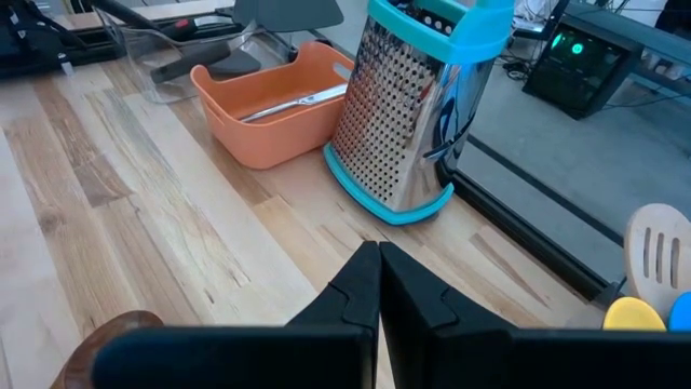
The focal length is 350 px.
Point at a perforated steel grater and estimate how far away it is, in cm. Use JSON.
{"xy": [433, 41], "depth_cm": 26.9}
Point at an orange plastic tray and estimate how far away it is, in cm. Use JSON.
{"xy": [267, 141], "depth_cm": 38.5}
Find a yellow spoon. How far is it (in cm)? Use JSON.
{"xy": [632, 314], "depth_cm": 24.9}
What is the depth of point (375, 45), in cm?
31.9
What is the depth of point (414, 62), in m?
0.291
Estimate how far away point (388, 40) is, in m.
0.304
